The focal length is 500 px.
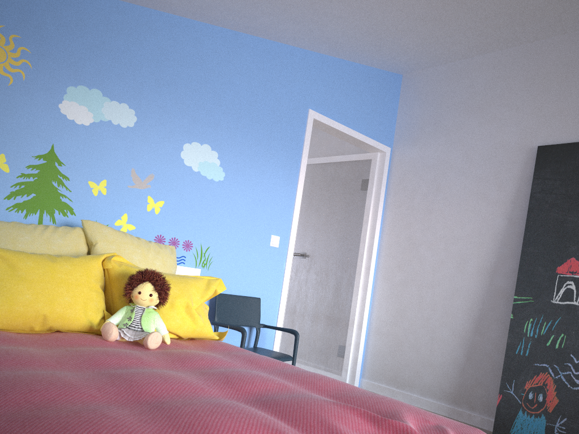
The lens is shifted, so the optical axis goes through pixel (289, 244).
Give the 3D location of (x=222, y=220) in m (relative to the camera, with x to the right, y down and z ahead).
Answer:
(-0.44, -0.16, 3.32)

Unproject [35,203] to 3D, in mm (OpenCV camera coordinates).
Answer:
(-1294, -211, 2550)

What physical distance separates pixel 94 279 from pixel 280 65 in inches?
85.9

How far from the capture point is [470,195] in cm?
387

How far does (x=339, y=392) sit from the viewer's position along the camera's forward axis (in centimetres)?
171

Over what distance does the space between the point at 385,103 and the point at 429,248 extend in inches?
53.3

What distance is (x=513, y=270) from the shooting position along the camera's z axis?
3531 millimetres

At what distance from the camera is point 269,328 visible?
11.3ft

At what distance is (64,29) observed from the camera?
261 centimetres

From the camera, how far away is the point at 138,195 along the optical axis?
2917 mm

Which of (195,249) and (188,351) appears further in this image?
(195,249)

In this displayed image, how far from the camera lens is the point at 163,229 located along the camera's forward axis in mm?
3033

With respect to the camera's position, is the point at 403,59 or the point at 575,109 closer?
the point at 575,109

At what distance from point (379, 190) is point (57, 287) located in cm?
305

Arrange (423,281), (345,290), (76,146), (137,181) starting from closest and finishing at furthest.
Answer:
1. (76,146)
2. (137,181)
3. (423,281)
4. (345,290)

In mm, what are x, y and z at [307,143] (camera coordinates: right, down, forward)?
(135, -766, 3784)

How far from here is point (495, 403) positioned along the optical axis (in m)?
3.47

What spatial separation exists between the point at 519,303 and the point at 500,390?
0.58 m

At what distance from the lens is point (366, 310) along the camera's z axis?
4334 mm

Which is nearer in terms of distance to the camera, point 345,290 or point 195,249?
point 195,249

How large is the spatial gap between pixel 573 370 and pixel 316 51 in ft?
9.17

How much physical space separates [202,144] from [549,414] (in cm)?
271

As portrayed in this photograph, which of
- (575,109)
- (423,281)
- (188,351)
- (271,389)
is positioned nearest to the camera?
(271,389)
